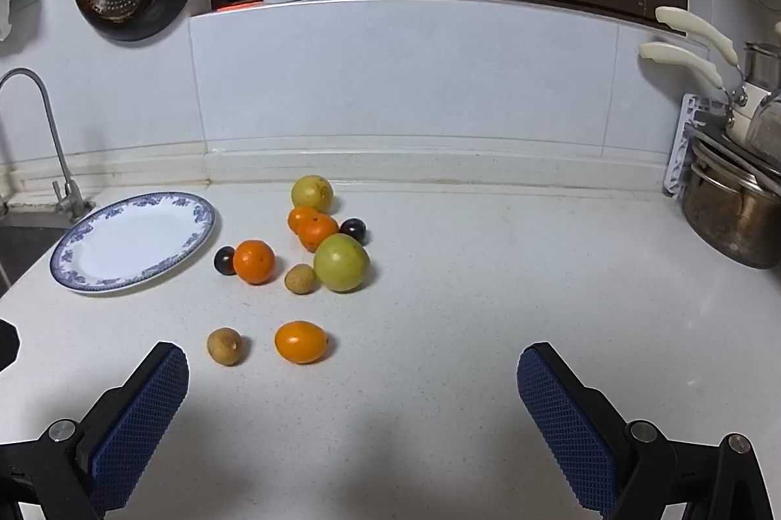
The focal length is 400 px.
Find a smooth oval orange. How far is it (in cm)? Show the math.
Pixel: (301, 343)
Edges: (274, 342), (326, 342)
Size in the image = 326 - 274 = 52 px
Physical size ~ 3.8 cm
Depth = focal length * physical size / size in the image = 400 * 3.8 / 52 = 29.2 cm
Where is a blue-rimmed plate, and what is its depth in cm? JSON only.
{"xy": [127, 243], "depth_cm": 43.0}
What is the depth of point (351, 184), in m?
0.543
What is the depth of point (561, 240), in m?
0.408
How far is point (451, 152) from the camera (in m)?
0.517
